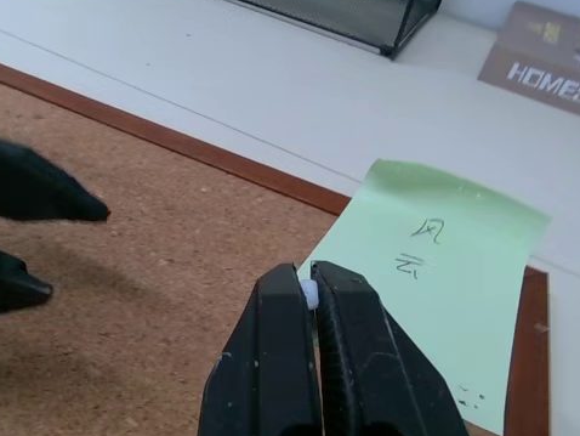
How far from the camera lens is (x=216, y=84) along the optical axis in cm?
38.0

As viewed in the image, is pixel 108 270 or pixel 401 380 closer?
pixel 401 380

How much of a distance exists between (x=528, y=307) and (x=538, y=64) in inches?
11.89

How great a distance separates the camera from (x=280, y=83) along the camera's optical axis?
1.309ft

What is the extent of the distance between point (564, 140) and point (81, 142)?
0.382 meters

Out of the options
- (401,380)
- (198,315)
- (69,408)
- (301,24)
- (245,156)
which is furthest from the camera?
(301,24)

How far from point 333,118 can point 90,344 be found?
0.255 m

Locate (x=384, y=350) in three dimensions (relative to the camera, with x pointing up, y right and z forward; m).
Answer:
(-0.019, 0.013, 0.068)

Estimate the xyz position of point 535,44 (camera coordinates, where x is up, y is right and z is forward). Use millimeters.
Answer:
(164, 232, 467)

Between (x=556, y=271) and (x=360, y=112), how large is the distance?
183 millimetres

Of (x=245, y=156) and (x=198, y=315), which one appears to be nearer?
(x=198, y=315)

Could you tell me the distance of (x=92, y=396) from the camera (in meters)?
0.167

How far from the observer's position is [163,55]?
1.314 feet

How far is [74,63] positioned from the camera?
364mm

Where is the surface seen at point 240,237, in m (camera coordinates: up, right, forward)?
(-0.010, -0.025, 0.242)

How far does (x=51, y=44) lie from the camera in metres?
0.380

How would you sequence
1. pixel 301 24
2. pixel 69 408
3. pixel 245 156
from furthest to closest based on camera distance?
pixel 301 24 > pixel 245 156 > pixel 69 408

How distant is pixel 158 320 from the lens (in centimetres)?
19.6

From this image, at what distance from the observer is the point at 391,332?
7.2 cm

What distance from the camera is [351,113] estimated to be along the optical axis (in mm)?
383

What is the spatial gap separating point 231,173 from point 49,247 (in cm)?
10.9

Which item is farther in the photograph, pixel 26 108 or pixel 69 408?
pixel 26 108

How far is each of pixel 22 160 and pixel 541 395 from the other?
0.739 feet
